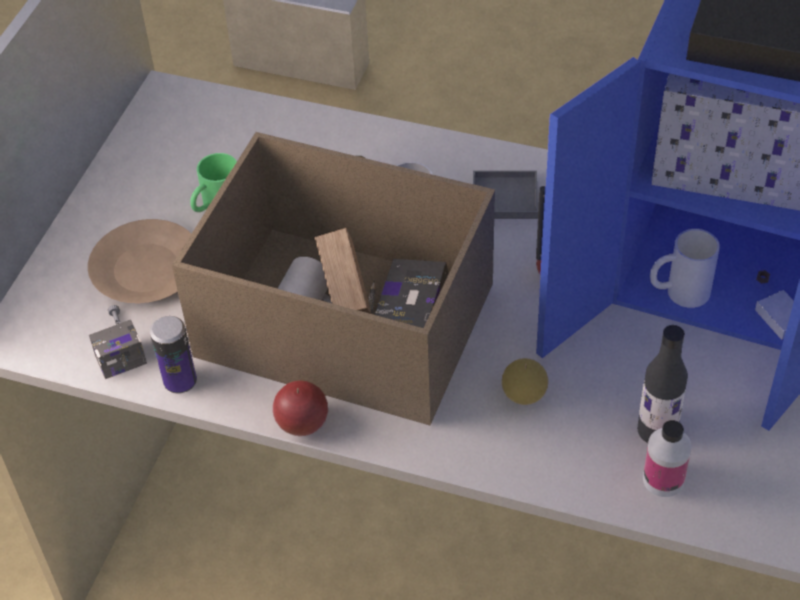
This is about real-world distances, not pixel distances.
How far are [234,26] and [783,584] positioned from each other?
6.718 ft

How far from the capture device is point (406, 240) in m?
2.396

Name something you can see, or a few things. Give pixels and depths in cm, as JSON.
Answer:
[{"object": "block", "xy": [342, 271], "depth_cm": 229.3}, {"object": "box", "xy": [776, 311], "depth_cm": 231.3}]

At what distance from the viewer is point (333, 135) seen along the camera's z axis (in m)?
2.652

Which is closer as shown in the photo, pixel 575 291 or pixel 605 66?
pixel 575 291

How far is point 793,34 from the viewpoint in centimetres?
193.6

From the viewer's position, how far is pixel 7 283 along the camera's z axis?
7.975ft

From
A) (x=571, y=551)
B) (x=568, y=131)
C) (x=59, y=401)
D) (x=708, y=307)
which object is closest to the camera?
(x=568, y=131)

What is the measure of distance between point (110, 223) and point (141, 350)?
325 millimetres

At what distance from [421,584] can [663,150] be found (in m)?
1.259

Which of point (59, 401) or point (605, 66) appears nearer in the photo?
point (59, 401)

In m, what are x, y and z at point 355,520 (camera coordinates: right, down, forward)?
(-0.095, 0.469, 3.141)

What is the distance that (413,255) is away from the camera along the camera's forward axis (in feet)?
7.932

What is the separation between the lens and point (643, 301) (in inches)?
93.05

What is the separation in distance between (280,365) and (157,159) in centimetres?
56.5

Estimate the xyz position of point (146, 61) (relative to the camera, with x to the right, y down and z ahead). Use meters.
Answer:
(-0.473, -0.445, 2.756)

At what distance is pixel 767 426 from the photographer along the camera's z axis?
7.214 ft

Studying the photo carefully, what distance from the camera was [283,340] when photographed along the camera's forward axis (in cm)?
220.7
